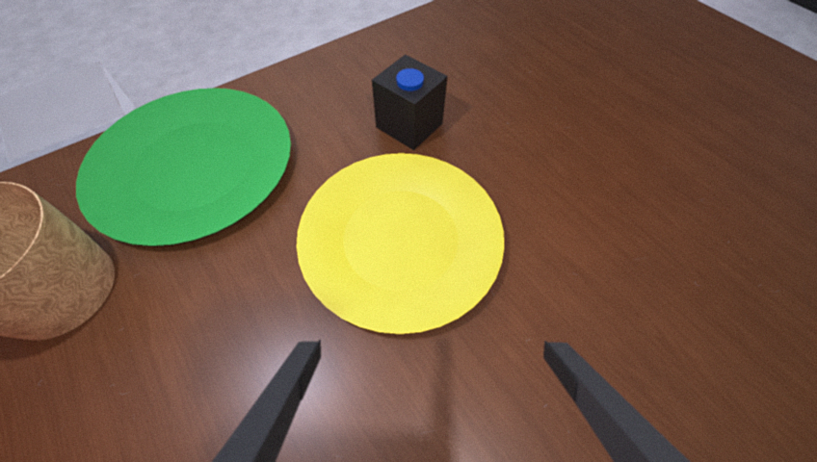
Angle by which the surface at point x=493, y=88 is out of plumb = 90 degrees
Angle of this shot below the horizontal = 59 degrees
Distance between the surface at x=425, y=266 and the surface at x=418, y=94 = 193 mm
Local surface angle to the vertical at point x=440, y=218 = 90 degrees
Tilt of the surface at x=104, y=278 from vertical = 7 degrees
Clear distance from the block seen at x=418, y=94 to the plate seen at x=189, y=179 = 110 mm
